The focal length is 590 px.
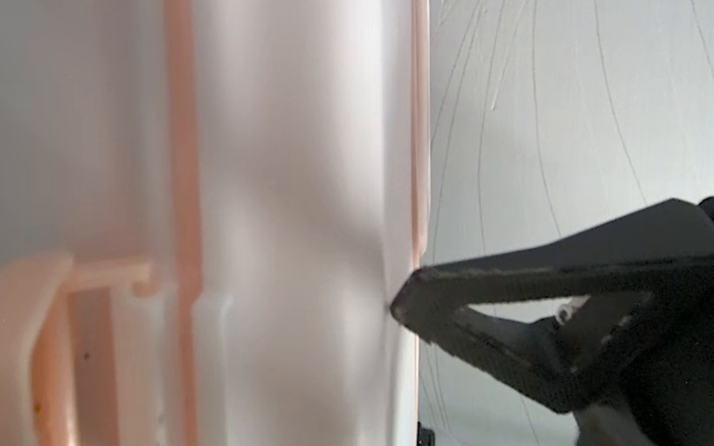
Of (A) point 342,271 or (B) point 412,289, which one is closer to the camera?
(A) point 342,271

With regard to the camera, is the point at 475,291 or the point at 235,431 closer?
the point at 235,431

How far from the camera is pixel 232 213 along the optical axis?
3.49 inches

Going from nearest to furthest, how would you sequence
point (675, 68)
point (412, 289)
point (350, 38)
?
point (350, 38) → point (412, 289) → point (675, 68)

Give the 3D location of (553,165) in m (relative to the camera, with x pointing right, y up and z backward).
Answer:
(0.208, 0.063, -0.658)

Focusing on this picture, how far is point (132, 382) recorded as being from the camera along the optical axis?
0.085m

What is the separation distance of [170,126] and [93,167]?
16 mm

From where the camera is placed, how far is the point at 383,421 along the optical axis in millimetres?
115

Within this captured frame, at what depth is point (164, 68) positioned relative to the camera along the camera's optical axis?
3.15 inches

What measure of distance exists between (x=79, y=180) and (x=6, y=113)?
1.6 cm

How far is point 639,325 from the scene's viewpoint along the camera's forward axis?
0.161 m

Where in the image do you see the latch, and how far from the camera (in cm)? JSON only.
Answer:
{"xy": [27, 405], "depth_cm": 6.7}

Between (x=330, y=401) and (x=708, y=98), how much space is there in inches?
25.26

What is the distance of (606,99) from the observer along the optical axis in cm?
63.1

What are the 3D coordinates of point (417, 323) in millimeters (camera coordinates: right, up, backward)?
(14, -22, -151)

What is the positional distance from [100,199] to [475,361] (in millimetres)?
111

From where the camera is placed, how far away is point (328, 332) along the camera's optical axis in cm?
10.0

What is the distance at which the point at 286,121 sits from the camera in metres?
0.085
